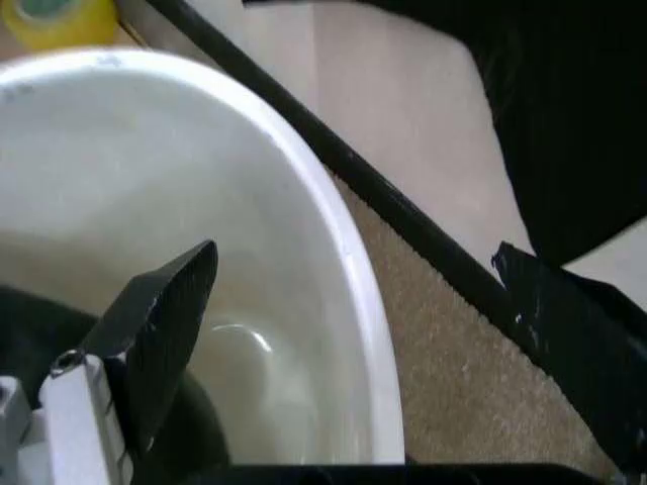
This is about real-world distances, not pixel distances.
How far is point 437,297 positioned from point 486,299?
2.03 inches

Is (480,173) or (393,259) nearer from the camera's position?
(480,173)

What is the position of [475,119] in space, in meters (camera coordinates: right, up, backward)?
(0.125, 0.075, -0.263)

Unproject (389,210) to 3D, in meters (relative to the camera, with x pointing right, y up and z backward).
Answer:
(0.084, 0.031, -0.397)

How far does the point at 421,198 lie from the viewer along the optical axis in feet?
1.171

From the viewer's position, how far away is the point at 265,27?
0.397m

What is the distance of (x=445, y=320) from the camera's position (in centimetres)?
37.2

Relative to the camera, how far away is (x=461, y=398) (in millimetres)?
347

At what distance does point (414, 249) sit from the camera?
1.304 feet

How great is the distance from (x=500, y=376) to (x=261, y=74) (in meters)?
0.403

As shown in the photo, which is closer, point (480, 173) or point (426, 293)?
point (480, 173)

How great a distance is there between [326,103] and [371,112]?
7.0 centimetres

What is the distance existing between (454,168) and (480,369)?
17.0 centimetres

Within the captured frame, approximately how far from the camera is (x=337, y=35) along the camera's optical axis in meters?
0.320

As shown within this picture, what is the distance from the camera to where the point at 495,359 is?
0.358 metres

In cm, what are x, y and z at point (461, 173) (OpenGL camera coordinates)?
(13.0, 4.9, -30.0)

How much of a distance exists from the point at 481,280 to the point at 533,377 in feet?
0.320

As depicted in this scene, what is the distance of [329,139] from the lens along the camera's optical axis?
0.411 m

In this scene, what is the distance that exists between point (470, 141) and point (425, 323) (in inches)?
6.40

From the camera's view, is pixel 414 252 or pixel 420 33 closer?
pixel 420 33

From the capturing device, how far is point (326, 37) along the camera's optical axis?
1.090ft
